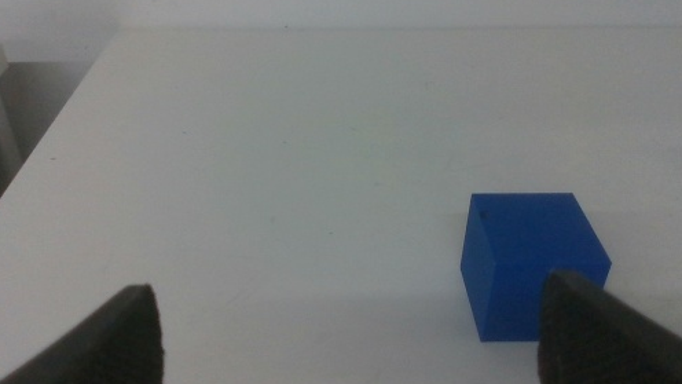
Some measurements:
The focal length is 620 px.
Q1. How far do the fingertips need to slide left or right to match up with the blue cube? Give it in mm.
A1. Right by 80 mm

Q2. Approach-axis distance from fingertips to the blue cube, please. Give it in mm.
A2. 132 mm

